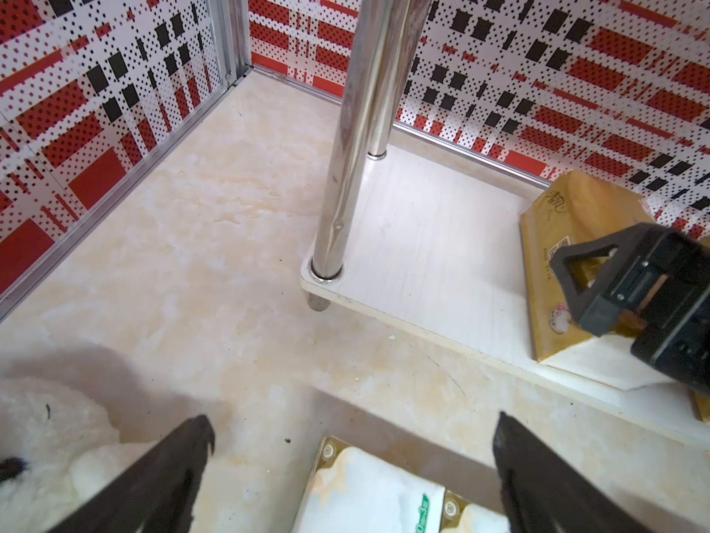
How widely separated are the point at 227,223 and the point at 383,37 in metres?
0.278

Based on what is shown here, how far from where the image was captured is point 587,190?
10.31 inches

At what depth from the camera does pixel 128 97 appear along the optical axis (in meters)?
0.356

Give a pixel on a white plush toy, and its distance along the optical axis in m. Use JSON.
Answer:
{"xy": [9, 439], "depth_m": 0.158}

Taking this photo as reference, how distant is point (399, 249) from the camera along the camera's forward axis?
0.931 ft

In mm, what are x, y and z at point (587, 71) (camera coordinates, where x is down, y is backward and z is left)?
(-250, -413, -317)

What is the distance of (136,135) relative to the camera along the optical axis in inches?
15.23

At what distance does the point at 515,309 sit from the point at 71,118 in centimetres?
47.7

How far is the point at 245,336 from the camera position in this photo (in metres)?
0.281

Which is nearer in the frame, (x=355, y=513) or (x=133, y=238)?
(x=355, y=513)

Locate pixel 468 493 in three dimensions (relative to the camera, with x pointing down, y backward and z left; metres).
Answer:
(0.181, -0.259, -0.096)

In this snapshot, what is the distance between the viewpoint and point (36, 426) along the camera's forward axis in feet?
0.548

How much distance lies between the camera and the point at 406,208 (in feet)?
1.025

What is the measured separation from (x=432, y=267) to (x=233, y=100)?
1.228 ft

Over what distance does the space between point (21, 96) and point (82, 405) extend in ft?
0.858

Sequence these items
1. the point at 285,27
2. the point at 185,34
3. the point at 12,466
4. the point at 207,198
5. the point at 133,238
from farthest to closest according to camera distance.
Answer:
the point at 285,27 → the point at 185,34 → the point at 207,198 → the point at 133,238 → the point at 12,466

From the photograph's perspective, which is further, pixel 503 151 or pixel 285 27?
pixel 503 151

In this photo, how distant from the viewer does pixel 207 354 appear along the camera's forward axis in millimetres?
266
